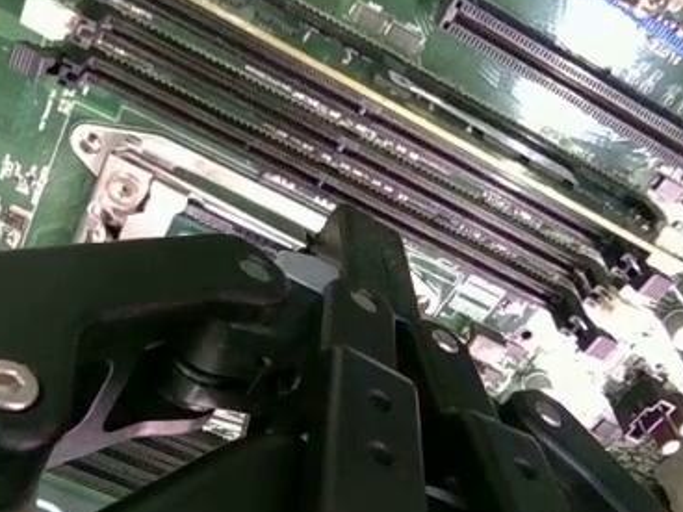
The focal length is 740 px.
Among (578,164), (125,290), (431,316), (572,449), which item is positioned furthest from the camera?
(431,316)

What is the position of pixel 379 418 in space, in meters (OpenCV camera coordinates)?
(0.005, 0.020, 0.089)

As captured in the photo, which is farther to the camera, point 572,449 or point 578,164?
point 578,164

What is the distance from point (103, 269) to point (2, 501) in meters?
0.034

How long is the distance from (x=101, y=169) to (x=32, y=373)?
0.380 feet

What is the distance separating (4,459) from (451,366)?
0.073 metres

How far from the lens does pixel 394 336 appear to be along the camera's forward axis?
11.5 cm

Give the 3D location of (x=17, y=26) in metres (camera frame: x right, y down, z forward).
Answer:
(-0.074, -0.052, 0.167)

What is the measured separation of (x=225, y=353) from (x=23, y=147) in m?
0.103

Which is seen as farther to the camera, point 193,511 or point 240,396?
point 240,396

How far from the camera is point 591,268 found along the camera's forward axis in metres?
0.191

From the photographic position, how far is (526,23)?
6.62 inches

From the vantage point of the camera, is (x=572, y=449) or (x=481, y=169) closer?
(x=572, y=449)

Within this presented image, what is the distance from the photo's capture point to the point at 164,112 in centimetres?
17.1

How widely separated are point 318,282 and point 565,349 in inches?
4.31

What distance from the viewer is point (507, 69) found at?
172 millimetres

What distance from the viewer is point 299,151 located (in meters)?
0.182

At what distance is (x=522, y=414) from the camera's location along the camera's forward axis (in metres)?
0.121

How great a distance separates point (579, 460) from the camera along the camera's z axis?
0.113 metres

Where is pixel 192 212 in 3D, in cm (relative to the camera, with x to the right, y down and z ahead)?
(-3.8, -1.1, 18.5)

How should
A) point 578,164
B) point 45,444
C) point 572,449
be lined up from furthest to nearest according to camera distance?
point 578,164 > point 572,449 > point 45,444

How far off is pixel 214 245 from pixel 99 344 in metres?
0.029

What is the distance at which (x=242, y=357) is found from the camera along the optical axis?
111 millimetres
